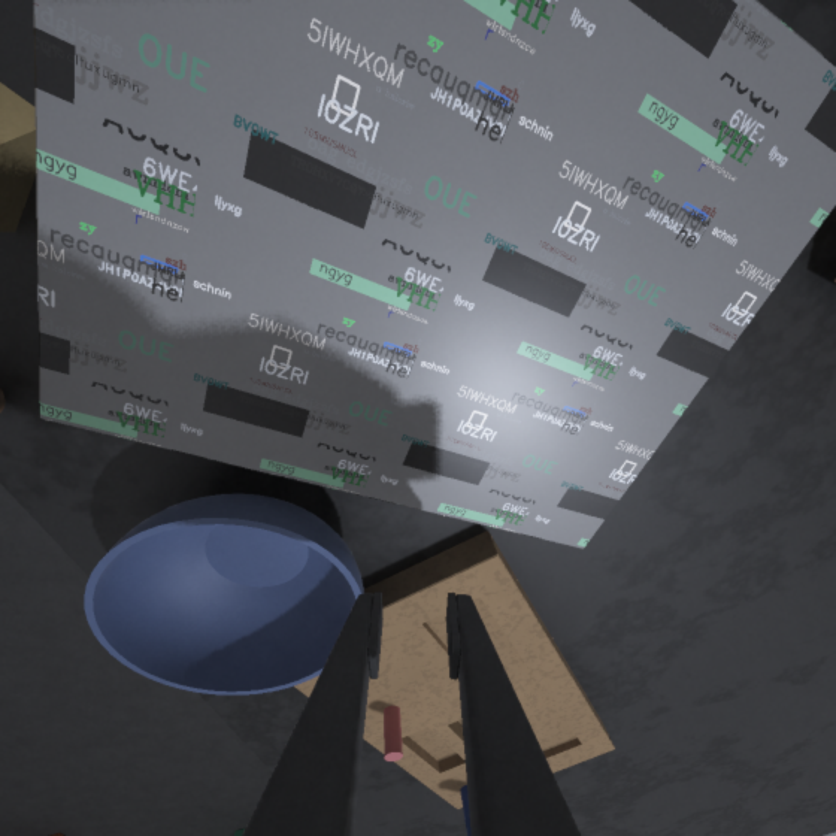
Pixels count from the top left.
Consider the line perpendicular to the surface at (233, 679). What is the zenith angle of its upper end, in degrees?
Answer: 86 degrees
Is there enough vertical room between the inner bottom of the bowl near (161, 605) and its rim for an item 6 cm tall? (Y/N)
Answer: N
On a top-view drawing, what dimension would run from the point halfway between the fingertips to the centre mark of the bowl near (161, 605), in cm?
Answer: 6 cm
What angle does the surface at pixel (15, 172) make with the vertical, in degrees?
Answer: 0 degrees
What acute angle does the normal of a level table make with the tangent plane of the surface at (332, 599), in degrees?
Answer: 43 degrees
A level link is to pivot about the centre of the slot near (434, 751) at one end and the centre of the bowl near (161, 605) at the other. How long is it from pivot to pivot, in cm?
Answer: 16 cm
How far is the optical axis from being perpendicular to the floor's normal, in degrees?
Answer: 63 degrees
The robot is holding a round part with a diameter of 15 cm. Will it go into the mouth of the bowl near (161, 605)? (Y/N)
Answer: N
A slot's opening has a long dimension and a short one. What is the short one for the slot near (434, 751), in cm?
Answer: 2 cm
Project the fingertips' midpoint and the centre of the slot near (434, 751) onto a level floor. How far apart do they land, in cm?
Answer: 17 cm
